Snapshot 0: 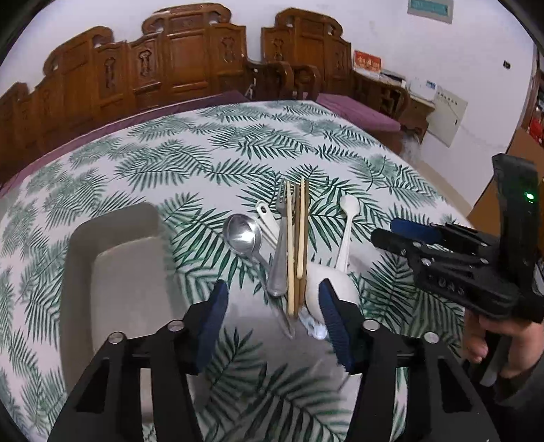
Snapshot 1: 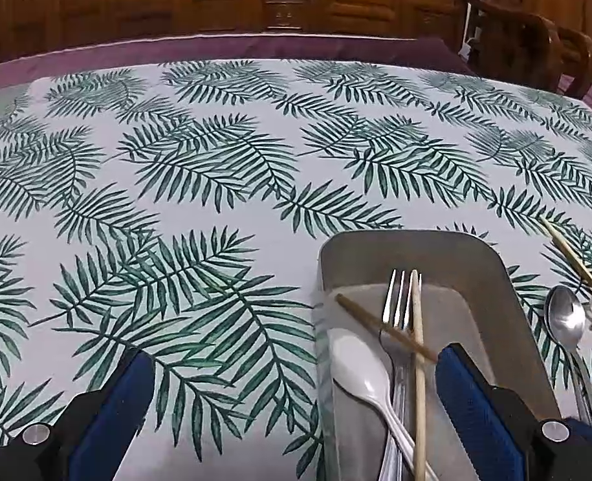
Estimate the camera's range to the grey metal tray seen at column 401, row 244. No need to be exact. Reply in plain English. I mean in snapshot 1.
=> Looking through the camera, the grey metal tray seen at column 401, row 244 is about 26cm away.
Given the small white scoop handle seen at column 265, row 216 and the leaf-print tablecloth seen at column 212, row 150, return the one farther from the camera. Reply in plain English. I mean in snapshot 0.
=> In terms of distance to the camera, between the small white scoop handle seen at column 265, row 216 and the leaf-print tablecloth seen at column 212, row 150 the larger belongs to the leaf-print tablecloth.
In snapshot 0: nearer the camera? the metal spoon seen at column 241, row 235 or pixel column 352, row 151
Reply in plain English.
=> Of pixel column 352, row 151 and the metal spoon seen at column 241, row 235, the one nearer the lens is the metal spoon seen at column 241, row 235.
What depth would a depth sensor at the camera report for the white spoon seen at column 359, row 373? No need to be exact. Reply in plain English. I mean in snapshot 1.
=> Seen from the camera, the white spoon seen at column 359, row 373 lies at a depth of 22cm.
